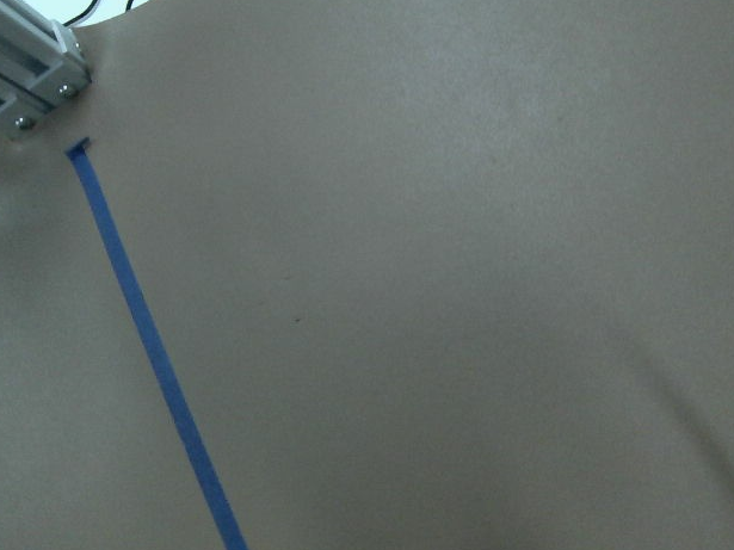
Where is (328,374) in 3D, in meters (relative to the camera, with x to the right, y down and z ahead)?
(-0.018, 0.046, 0.256)

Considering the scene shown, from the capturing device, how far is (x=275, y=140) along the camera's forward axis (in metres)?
0.288

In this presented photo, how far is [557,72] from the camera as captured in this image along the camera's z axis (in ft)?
0.832

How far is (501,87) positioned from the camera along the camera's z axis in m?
0.260

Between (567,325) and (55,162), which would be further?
(55,162)

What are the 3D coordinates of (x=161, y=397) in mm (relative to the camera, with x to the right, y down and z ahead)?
(-103, 62, 278)

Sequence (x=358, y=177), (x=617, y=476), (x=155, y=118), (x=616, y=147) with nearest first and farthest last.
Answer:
(x=617, y=476) < (x=616, y=147) < (x=358, y=177) < (x=155, y=118)

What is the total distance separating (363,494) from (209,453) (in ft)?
0.258

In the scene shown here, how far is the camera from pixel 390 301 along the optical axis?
255 millimetres

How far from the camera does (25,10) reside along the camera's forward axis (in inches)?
11.36

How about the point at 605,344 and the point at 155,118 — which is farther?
the point at 155,118

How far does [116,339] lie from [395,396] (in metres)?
0.153

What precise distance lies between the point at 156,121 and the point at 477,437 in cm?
23.9

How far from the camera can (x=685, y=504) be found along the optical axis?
207mm

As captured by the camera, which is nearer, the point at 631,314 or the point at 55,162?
the point at 631,314

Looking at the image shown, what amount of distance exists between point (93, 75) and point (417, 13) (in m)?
0.195

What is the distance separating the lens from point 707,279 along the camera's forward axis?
221mm

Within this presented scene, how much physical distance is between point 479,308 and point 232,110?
6.68 inches

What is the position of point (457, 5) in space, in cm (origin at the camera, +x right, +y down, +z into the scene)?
(4.5, -13.5, 27.3)

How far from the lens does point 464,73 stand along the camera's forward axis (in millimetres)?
266

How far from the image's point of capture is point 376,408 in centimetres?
24.7

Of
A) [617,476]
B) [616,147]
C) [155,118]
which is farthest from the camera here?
[155,118]

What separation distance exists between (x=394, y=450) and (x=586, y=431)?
0.080 meters
